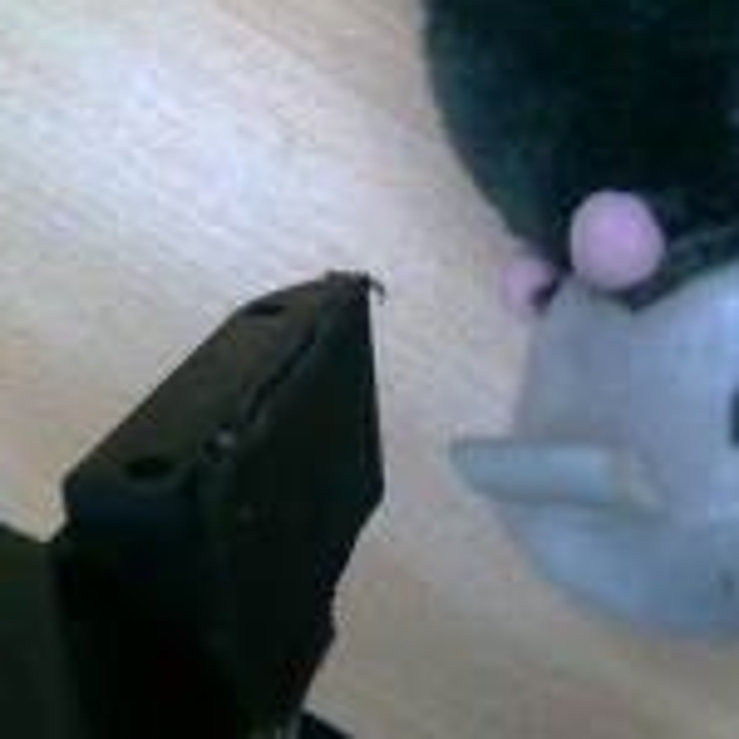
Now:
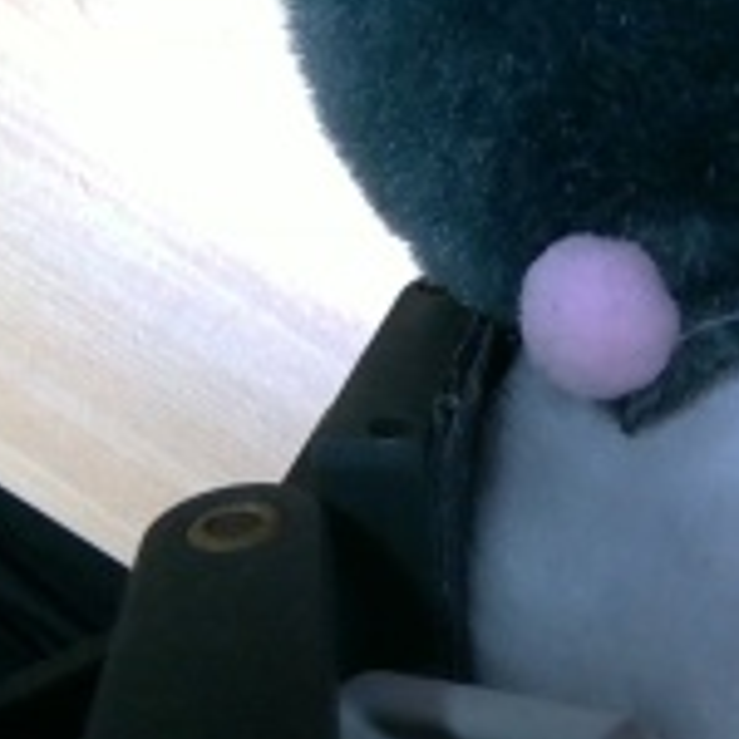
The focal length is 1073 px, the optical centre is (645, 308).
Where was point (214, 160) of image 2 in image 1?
out of view
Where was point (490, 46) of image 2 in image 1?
moved
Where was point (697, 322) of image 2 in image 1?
moved
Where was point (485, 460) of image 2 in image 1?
moved
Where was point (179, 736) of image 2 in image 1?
on the gripper
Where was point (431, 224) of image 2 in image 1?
on the gripper
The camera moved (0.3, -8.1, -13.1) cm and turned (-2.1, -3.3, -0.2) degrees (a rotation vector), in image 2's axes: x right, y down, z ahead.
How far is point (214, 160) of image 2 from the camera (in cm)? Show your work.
Match in image 1: out of view, so can't triangulate
Depth ≈ 28.7 cm
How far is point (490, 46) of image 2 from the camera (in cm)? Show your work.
Match in image 1: it moved, so can't triangulate
Depth ≈ 6.0 cm
